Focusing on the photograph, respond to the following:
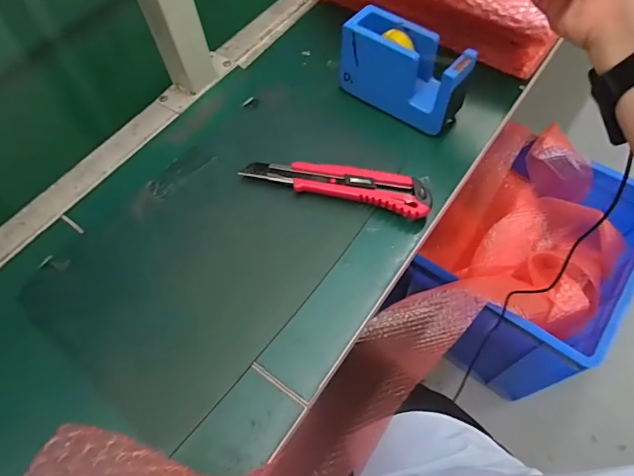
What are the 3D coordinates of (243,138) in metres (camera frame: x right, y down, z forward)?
(-0.077, -0.105, 0.457)

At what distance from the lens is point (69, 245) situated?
1.325 ft

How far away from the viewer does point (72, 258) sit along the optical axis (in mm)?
399

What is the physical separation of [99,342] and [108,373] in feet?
0.093

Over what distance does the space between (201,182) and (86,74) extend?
22.08 inches

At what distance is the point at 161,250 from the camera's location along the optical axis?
406 millimetres

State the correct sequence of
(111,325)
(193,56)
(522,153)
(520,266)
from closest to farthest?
(111,325)
(193,56)
(520,266)
(522,153)

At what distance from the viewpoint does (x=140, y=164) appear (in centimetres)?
44.7

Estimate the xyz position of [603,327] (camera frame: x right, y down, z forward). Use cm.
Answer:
(49.6, 15.4, 74.7)

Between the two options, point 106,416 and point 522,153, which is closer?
point 106,416

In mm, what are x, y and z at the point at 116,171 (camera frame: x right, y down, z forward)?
(-206, -68, 442)

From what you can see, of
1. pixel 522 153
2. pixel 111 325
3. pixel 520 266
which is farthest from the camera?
pixel 522 153

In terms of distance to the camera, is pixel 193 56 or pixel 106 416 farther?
pixel 193 56

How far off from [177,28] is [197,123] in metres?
0.095

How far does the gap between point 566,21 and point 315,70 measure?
261 mm

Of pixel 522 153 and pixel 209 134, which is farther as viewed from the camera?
pixel 522 153

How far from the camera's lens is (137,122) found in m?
0.478

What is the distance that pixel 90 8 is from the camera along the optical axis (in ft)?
2.550

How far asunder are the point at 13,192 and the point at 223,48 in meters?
0.522

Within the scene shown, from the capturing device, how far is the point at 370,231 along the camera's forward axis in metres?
0.402

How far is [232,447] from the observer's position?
0.319m

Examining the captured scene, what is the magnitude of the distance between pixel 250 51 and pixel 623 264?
75.1cm

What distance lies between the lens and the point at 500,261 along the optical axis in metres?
0.943
